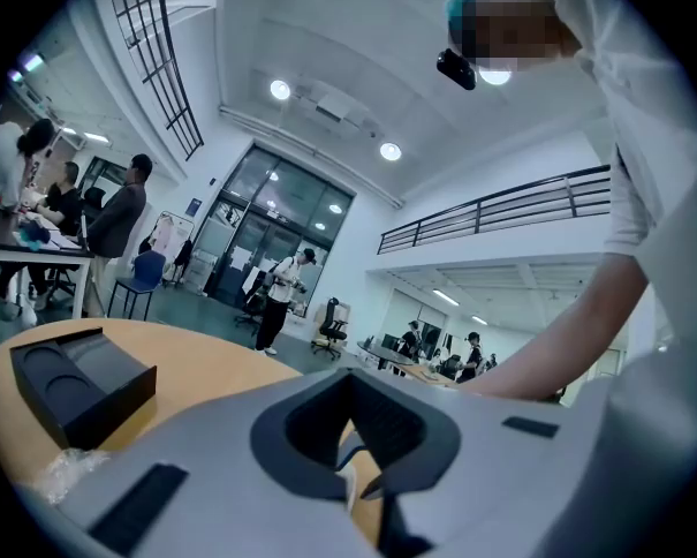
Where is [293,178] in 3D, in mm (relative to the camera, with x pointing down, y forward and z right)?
(-2644, 4102, -1450)

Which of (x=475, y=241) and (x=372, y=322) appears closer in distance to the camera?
(x=475, y=241)

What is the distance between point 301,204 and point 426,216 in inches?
119.89

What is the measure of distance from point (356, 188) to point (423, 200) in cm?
179.4

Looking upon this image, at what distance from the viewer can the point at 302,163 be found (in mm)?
3993

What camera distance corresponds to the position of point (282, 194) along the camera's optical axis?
4013 mm

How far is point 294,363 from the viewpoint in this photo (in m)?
2.307

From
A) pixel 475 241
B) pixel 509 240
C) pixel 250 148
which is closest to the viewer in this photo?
pixel 509 240

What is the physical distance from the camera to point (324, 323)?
131.77 inches

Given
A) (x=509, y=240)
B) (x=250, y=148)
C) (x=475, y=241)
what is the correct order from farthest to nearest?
(x=250, y=148), (x=475, y=241), (x=509, y=240)

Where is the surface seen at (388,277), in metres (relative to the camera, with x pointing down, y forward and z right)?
(-0.050, 4.682, 1.104)

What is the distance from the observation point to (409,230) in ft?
12.648

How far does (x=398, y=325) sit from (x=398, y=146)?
4.417 metres

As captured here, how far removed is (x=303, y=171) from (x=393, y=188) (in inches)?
99.30

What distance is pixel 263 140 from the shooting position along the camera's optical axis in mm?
3502

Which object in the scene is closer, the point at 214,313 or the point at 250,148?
the point at 214,313

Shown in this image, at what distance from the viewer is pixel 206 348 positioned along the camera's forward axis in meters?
0.561

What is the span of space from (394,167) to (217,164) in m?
4.441

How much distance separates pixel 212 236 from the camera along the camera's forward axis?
3395 millimetres

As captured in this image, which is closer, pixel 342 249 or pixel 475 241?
pixel 475 241

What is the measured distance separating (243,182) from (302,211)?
65.63 inches

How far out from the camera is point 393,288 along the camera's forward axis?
4.618m

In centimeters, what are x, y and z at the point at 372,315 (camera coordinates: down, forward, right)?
(95.5, 446.7, 63.3)
